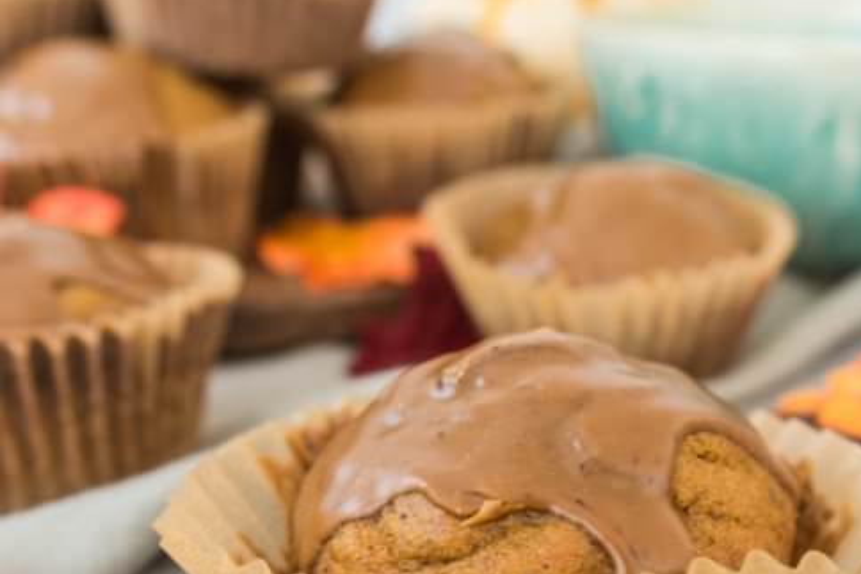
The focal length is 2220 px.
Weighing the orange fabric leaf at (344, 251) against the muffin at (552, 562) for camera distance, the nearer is the muffin.
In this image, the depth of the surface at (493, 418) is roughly 0.297 m.
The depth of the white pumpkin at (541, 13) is 0.603 m.
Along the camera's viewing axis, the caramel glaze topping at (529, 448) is 0.293 m out.
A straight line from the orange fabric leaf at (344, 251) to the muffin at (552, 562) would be 0.257 m long.
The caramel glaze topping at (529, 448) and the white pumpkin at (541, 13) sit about 0.329 m from each other.
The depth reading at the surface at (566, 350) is 0.310 m.
